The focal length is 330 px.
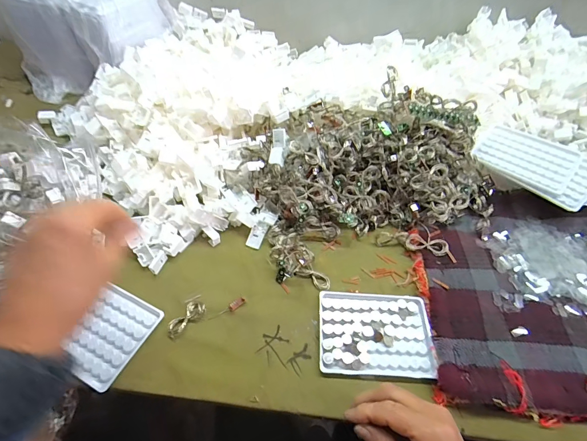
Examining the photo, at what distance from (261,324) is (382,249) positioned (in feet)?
0.65

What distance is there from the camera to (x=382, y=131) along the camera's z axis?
0.47 meters

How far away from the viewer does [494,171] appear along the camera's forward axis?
489mm

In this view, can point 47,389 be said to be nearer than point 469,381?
Yes

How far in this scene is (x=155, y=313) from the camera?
378 mm

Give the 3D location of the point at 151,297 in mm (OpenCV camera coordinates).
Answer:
(-171, 92, 392)

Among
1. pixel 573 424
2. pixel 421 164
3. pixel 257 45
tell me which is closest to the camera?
pixel 573 424

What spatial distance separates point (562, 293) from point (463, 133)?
24.4 centimetres

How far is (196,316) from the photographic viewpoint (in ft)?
1.25

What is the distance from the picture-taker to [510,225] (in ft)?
1.52

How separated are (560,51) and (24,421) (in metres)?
0.87

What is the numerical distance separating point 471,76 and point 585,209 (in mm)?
261

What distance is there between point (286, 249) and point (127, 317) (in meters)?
0.20

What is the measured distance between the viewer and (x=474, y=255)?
437 mm

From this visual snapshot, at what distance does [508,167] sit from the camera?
18.79 inches

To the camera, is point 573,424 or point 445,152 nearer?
point 573,424

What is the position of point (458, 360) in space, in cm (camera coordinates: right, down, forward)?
(17.9, 15.3, 35.5)

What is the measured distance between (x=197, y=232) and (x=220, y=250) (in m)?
0.04

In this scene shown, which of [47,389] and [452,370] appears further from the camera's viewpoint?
[452,370]

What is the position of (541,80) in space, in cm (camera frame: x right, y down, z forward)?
(44.1, -25.0, 58.1)

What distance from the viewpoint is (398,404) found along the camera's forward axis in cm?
27.7

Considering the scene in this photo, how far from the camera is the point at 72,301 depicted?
228 mm

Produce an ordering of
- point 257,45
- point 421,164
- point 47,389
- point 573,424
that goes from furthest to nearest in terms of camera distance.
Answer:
1. point 257,45
2. point 421,164
3. point 573,424
4. point 47,389
